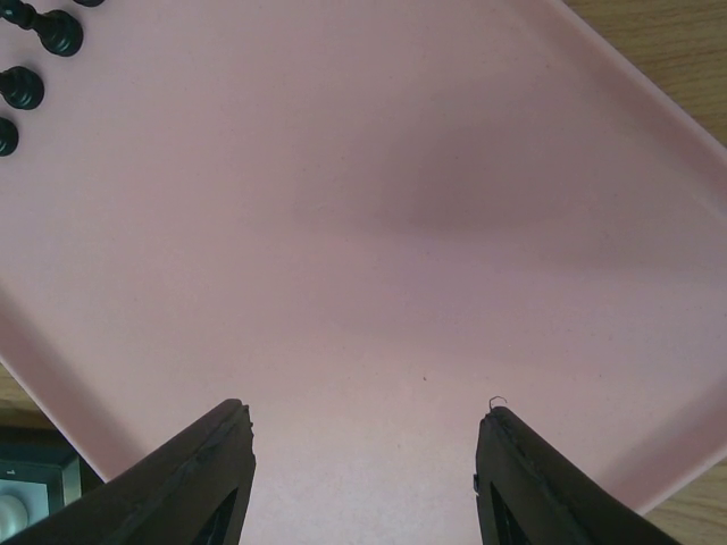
[INFO] the tray at (375, 227) depth value: 149 millimetres
[INFO] the spot at pixel (283, 204) distance from viewpoint: 155 millimetres
[INFO] the spot at pixel (514, 317) depth from viewpoint: 143 millimetres
[INFO] depth to the spot at pixel (91, 235): 172 millimetres
[INFO] real distance the tray at (375, 227) to the spot at pixel (309, 343): 47 millimetres
[INFO] the spot at pixel (327, 457) distance from lens: 160 millimetres
[INFO] the spot at pixel (309, 343) z distance from camera: 158 millimetres
[INFO] sensor-to-spot at pixel (222, 304) distance: 164 millimetres
